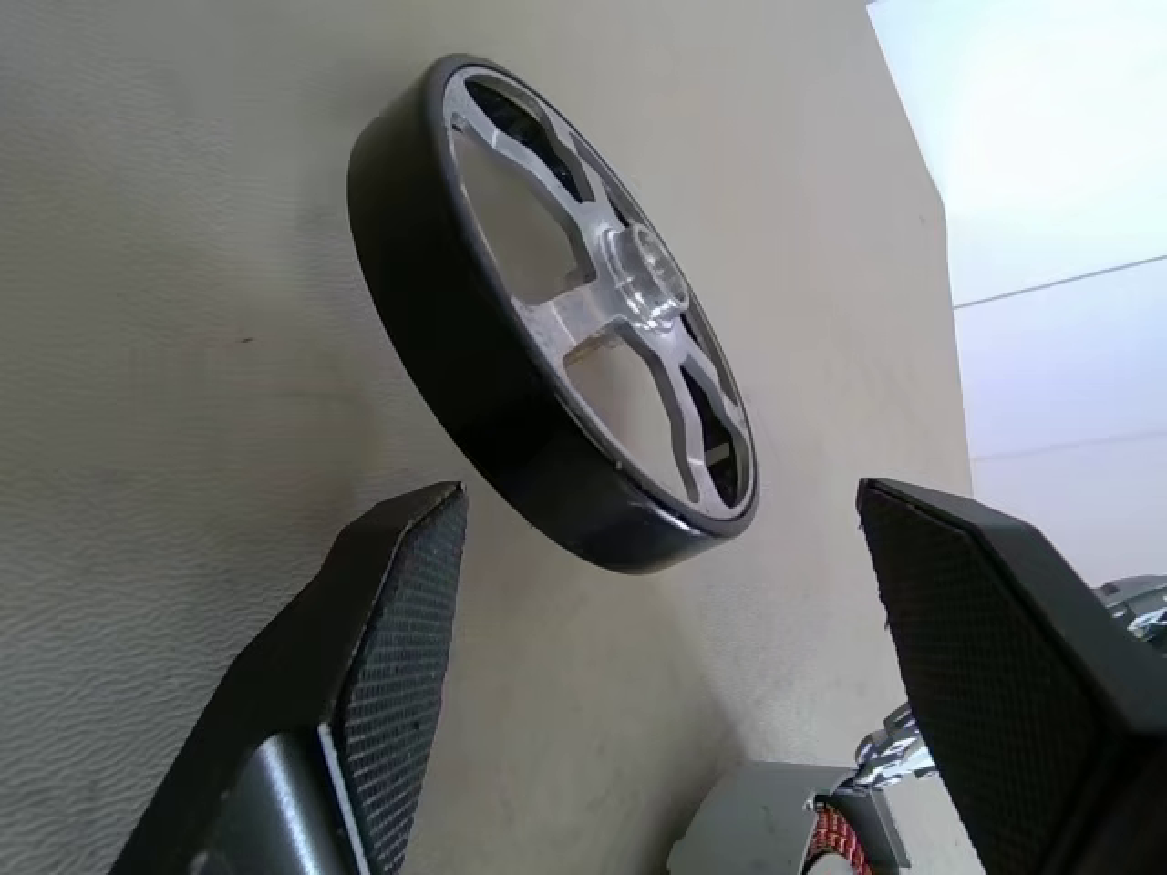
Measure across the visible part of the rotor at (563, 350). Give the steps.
Physical size ~ 8.2 cm
Opposite edges: (397, 100), (697, 551)
Size in pixels = sqrt((697 - 397)**2 + (551 - 100)**2) = 542 px
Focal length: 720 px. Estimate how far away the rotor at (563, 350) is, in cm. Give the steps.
Distance = focal length * physical size / size in pixels = 720 * 8.2 / 542 = 10.9 cm
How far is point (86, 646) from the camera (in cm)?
7.3
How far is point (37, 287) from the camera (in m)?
0.076
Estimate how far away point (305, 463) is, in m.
0.096
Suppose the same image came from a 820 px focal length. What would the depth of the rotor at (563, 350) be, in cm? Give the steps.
Distance = focal length * physical size / size in pixels = 820 * 8.2 / 542 = 12.4 cm
